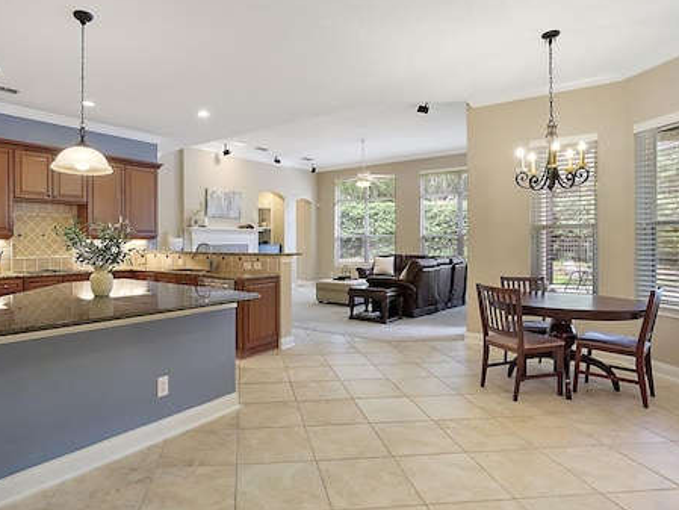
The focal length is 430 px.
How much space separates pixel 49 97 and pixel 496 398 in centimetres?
531

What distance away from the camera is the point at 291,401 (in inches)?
132

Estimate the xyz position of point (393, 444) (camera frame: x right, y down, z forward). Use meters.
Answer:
(0.32, 1.17, 2.73)

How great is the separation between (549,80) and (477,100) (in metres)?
0.79

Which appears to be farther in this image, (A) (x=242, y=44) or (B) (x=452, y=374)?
(B) (x=452, y=374)

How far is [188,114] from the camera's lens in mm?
5182

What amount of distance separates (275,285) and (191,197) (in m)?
4.01

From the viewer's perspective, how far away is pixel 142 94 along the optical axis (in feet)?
14.5

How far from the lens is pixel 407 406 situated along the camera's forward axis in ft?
11.0

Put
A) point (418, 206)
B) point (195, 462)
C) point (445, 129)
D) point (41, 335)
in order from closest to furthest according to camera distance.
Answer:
1. point (41, 335)
2. point (195, 462)
3. point (445, 129)
4. point (418, 206)

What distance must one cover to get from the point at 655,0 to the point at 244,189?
289 inches

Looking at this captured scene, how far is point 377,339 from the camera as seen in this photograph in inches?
217

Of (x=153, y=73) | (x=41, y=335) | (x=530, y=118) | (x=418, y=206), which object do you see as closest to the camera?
(x=41, y=335)

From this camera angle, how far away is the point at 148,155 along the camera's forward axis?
6.17m

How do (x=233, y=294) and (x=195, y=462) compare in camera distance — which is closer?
(x=195, y=462)

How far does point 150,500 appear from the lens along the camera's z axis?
1988mm

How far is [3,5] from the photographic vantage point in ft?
8.48

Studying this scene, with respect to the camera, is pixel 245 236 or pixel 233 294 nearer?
pixel 233 294

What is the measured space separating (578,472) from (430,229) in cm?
783

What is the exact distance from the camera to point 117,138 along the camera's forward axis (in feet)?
18.8

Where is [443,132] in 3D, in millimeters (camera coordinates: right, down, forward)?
(1801, -2188, 7981)

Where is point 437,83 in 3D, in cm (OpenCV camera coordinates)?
(99, -178, 464)

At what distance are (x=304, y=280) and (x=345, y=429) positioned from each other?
8.62 meters
